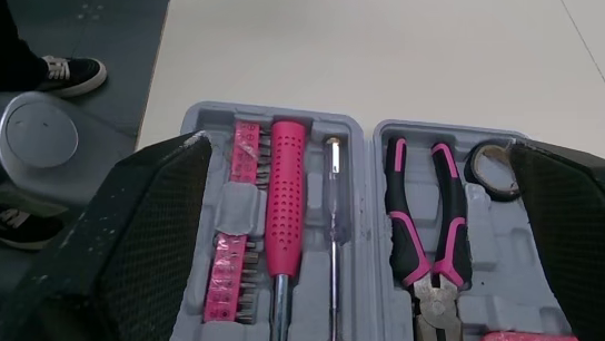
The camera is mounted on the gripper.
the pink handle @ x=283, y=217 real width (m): 0.021
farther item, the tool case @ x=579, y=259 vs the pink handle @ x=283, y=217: pink handle
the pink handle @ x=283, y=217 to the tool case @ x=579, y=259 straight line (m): 0.197
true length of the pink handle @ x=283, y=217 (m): 0.098
